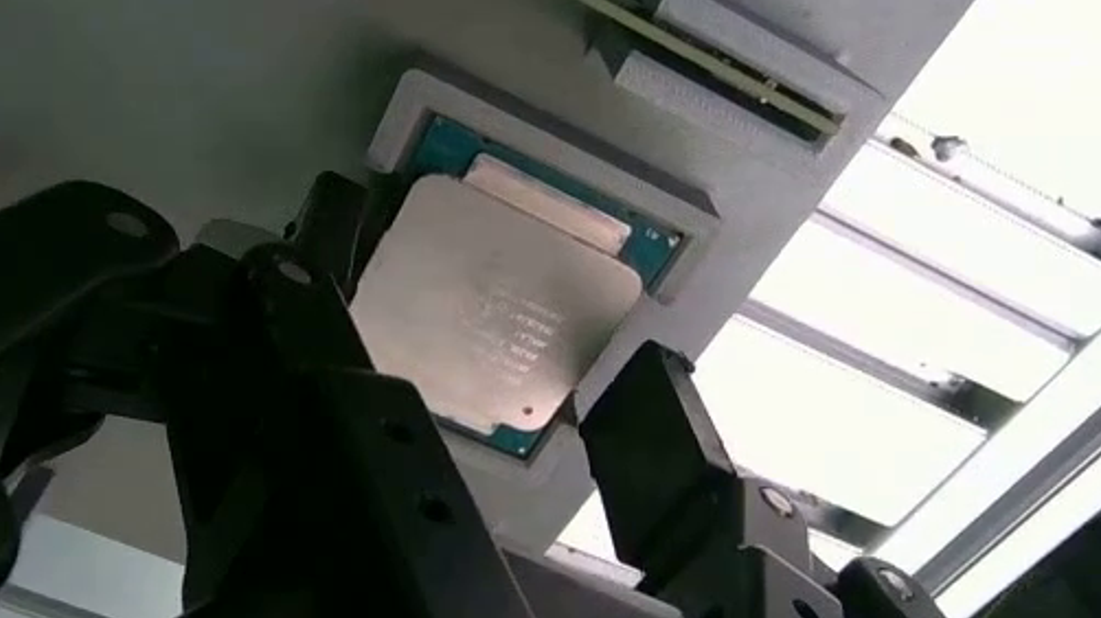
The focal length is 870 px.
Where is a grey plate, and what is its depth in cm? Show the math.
Location: (490, 307)
Edge pixels: (376, 250), (583, 369)
Span in the image = √((583 − 376)² + (369 − 250)²) = 239 px
Actual span ≈ 4.2 cm
Distance = focal length × actual span ÷ span in the image = 870 × 4.2 ÷ 239 = 15.3 cm
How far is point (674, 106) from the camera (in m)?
0.12
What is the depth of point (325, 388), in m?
0.09
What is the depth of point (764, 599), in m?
0.09
